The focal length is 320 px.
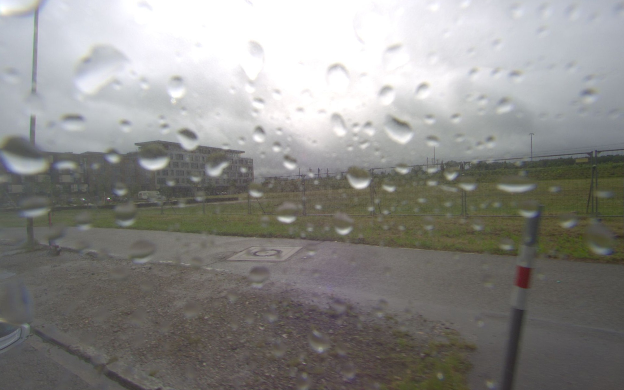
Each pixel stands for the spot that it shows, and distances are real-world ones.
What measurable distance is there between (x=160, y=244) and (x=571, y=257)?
9336mm

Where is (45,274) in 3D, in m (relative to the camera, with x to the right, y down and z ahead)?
(-5.53, 1.46, 6.61)

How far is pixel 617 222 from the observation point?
882 centimetres

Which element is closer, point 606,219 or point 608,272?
point 608,272

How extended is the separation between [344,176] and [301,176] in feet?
7.73

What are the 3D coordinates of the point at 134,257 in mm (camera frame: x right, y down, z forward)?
(-4248, 1292, 7624)

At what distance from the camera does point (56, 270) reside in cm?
688

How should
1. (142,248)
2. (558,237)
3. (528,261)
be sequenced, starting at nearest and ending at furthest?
(528,261), (558,237), (142,248)

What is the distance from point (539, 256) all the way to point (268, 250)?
206 inches

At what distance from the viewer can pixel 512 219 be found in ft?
34.7

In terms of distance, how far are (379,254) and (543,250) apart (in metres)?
2.87

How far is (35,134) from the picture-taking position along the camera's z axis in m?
9.63

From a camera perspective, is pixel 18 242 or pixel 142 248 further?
pixel 18 242

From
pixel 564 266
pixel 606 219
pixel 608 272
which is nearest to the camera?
pixel 608 272

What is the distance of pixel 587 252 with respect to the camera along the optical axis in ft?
18.5

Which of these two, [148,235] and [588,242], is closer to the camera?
[588,242]

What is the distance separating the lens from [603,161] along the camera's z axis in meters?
9.17

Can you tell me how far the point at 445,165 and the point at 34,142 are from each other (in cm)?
1336

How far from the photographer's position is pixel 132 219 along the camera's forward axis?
15.8 m

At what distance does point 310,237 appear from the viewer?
8.35m

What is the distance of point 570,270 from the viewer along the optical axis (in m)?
4.78

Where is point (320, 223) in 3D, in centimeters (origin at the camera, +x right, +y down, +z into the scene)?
(28, 75, 1101)

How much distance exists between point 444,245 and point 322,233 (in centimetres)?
333
